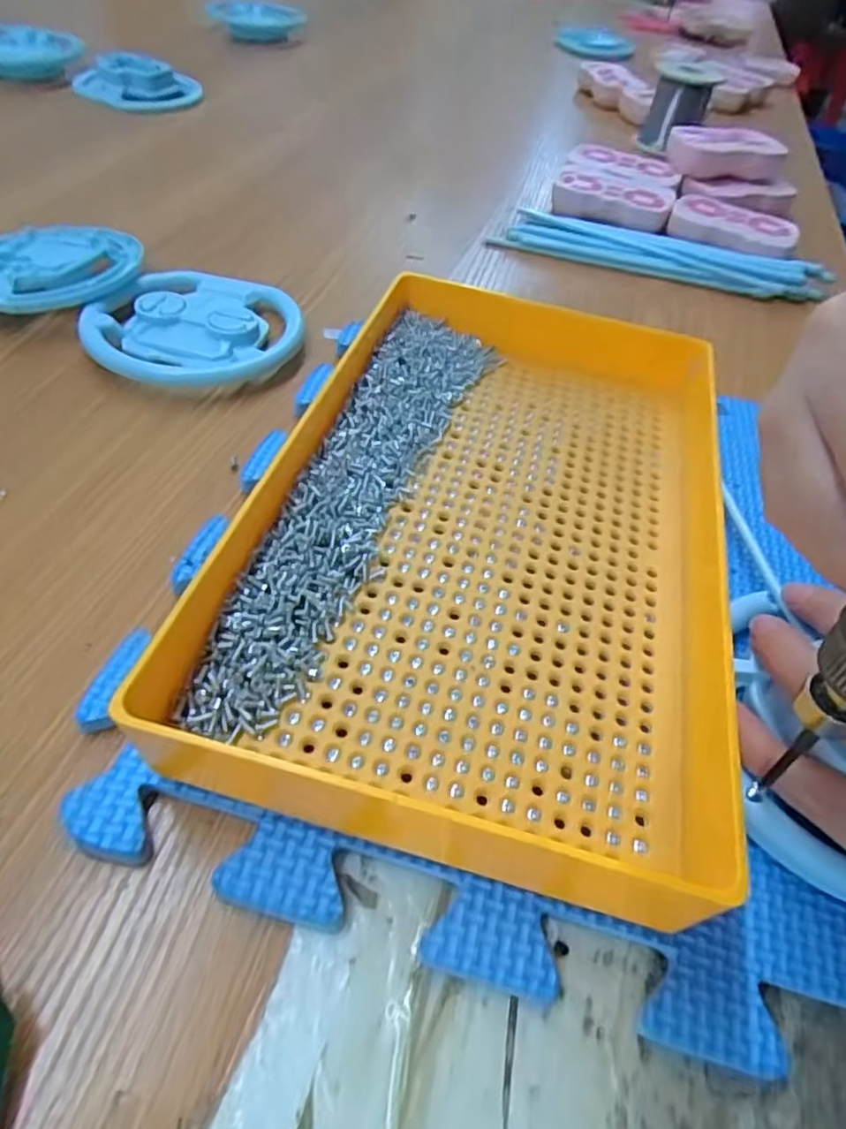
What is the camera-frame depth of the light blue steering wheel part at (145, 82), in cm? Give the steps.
Edge pixels: (79, 73), (202, 99)
Physical size across the view: about 10.8 cm
Size in pixels = sqrt((202 - 79)^2 + (99 - 73)^2) = 126 px
Focal length: about 650 px
Distance from the camera = focal length * physical size / size in pixels = 650 * 10.8 / 126 = 55.7 cm
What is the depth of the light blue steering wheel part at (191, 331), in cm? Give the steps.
Edge pixels: (76, 324), (305, 337)
Physical size across the view: about 11.5 cm
Size in pixels = sqrt((305 - 76)^2 + (337 - 324)^2) = 229 px
Distance from the camera = focal length * physical size / size in pixels = 650 * 11.5 / 229 = 32.6 cm
